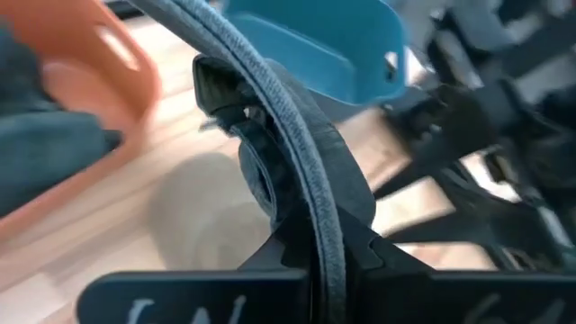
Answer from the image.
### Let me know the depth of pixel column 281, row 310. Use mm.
36 mm

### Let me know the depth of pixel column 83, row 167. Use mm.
263 mm

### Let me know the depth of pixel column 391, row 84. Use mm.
454 mm

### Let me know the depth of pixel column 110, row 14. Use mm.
277 mm

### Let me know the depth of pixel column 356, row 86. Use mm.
522 mm

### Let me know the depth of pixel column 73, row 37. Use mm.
317 mm

